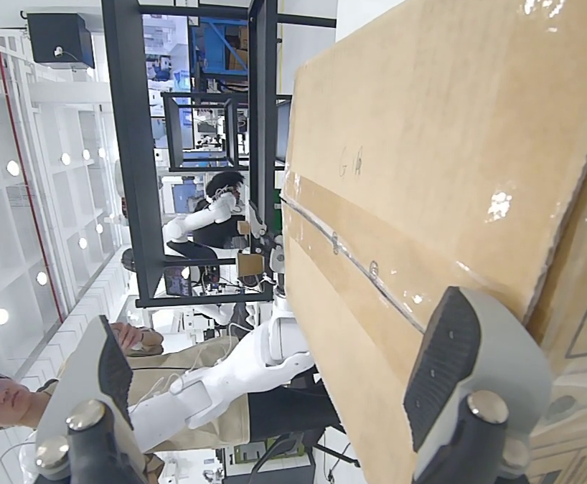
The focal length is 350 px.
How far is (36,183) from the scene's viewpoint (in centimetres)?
446.4

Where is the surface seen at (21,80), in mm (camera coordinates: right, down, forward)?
(-3272, -1933, 4144)

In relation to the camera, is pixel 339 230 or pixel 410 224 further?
pixel 339 230

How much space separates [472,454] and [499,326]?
0.033 metres

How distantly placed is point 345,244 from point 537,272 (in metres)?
0.131

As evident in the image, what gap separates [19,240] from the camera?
4.398m

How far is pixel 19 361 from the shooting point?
423.5 centimetres

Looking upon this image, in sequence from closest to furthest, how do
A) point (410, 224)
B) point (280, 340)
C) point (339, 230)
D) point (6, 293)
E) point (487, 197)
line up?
point (487, 197), point (410, 224), point (339, 230), point (280, 340), point (6, 293)

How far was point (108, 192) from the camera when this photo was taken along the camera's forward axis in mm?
5612

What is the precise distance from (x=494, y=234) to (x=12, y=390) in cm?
132.2

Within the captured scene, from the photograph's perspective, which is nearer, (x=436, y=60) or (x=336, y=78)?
(x=436, y=60)

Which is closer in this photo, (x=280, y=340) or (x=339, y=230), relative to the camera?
(x=339, y=230)

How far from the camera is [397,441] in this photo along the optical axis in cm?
15.4

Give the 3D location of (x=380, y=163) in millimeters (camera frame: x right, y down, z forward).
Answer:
(41, -36, 169)

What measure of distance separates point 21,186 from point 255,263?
505.1 centimetres

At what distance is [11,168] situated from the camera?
4393 mm

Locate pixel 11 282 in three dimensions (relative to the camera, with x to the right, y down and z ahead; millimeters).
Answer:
(-3551, 526, 4205)

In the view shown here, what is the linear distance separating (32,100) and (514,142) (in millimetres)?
5601

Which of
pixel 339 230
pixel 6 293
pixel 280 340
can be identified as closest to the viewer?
pixel 339 230

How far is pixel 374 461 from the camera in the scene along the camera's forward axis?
17.6 centimetres

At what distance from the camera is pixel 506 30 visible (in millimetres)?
96

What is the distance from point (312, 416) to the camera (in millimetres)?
1034

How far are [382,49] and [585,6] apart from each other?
0.335 ft
